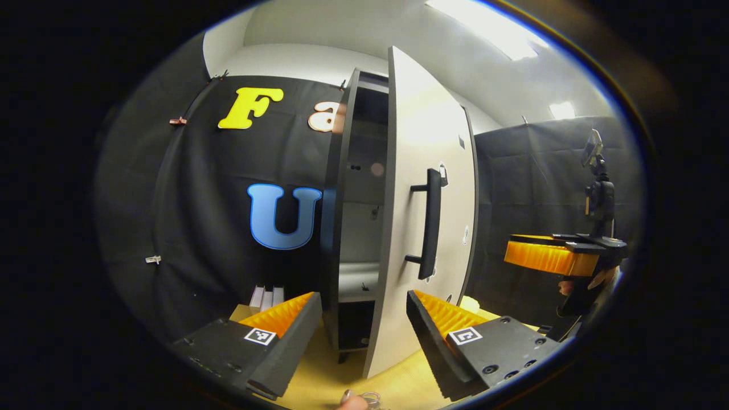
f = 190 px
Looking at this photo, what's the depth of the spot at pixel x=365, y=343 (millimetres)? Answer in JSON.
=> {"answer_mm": 403}
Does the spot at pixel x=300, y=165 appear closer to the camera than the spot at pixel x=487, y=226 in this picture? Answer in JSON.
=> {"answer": true}
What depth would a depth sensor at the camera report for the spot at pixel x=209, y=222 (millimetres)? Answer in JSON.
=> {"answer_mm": 586}
